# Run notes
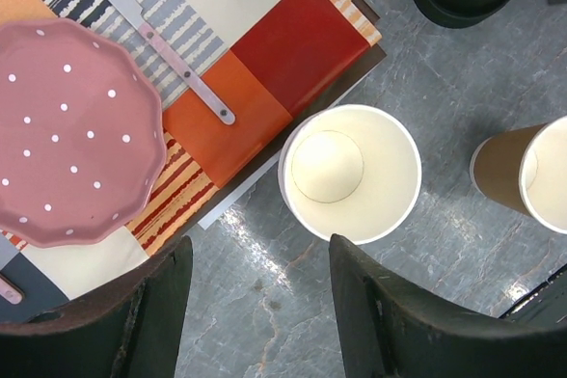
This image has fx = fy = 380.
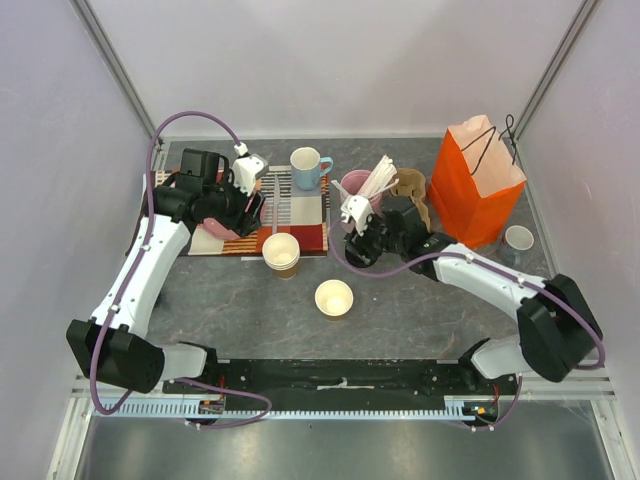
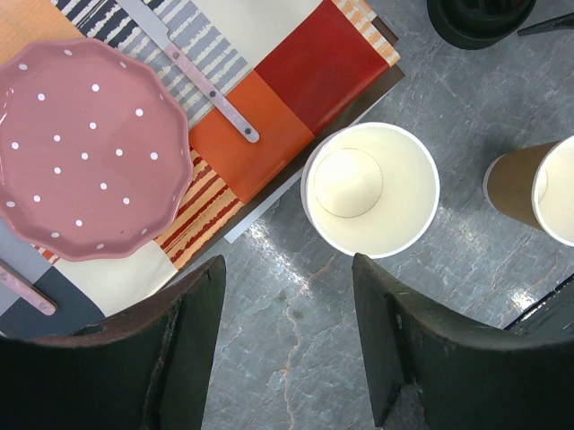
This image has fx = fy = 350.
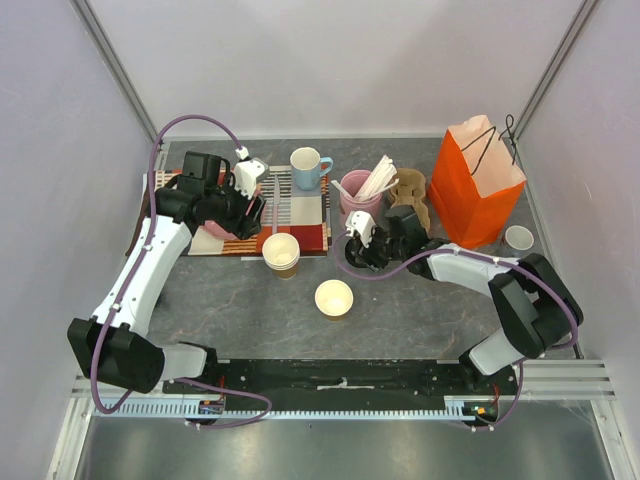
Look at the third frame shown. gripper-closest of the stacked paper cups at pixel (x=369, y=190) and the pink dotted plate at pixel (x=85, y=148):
The stacked paper cups.
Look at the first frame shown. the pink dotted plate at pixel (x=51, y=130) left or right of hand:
Left.
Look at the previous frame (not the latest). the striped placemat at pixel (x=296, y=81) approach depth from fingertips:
8.7 in.
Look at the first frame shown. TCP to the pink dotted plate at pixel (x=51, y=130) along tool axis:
7.0 in.
